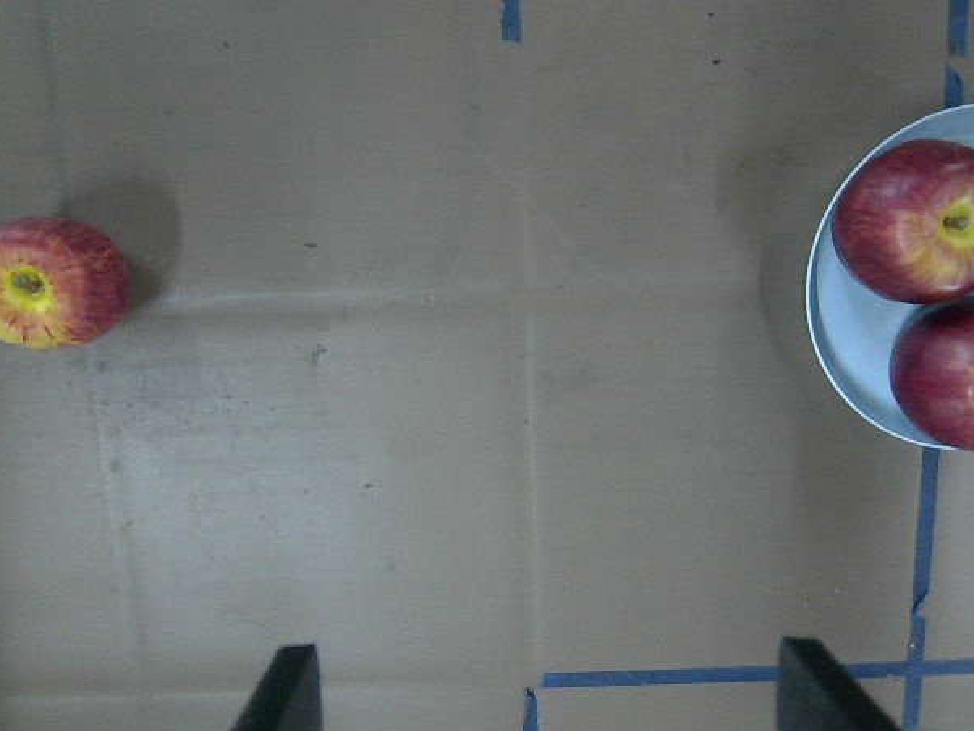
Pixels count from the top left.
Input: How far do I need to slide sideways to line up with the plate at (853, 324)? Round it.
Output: Right 18 centimetres.
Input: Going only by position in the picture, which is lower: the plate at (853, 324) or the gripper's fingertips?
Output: The gripper's fingertips.
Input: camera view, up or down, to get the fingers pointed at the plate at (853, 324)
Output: Up.
